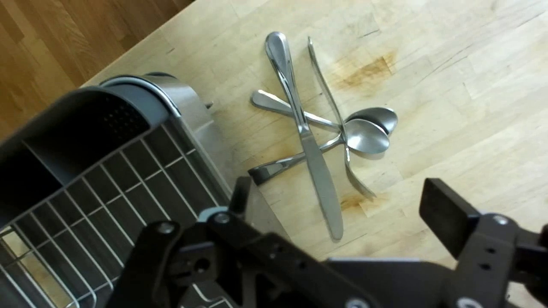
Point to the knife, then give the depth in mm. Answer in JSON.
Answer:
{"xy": [323, 180], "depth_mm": 388}

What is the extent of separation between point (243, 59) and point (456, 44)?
0.23 metres

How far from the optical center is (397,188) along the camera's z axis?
38.0 centimetres

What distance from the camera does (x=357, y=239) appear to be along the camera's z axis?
0.40 m

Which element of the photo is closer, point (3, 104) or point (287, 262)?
point (287, 262)

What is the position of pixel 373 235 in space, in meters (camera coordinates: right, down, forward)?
(0.123, 0.102, 0.398)

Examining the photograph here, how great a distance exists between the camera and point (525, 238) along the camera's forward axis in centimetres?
11.2

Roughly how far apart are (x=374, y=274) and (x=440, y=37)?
32.7 cm

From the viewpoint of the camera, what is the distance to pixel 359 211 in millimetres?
392

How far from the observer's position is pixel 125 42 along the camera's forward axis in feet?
4.27

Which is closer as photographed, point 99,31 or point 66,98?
point 66,98

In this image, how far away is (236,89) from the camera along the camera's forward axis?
372 millimetres

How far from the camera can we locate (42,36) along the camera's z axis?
1341mm

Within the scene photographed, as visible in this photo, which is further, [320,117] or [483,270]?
[320,117]

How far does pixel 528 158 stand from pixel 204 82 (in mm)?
381

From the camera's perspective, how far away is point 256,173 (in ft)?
1.29

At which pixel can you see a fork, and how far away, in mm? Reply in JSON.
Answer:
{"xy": [326, 90], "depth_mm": 361}

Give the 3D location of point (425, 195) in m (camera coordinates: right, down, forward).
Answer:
(0.074, 0.020, 0.156)

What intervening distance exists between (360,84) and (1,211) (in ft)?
1.23
